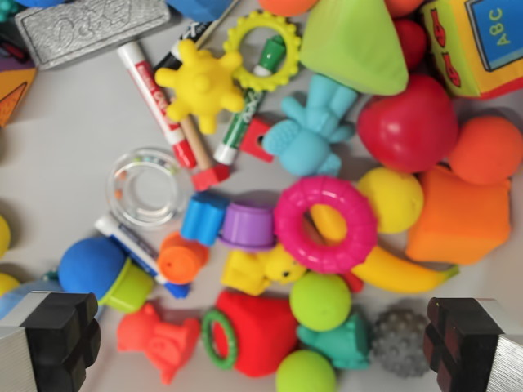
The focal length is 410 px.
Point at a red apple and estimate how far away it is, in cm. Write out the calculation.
Pixel: (407, 122)
Edges: (390, 96), (434, 164)
Size in pixels = √((434 - 390)² + (164 - 96)²) = 81 px
Actual size ≈ 6.7 cm
Distance = focal length · actual size / size in pixels = 410 · 6.7 / 81 = 33.9 cm
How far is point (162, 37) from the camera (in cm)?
37.2
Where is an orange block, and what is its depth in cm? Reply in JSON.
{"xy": [457, 216], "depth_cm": 37.6}
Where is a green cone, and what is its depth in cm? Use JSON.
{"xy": [352, 41], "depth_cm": 29.3}
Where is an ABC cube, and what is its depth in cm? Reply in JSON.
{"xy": [479, 41], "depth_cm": 29.4}
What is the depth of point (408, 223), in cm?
36.9
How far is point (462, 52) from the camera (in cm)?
30.0
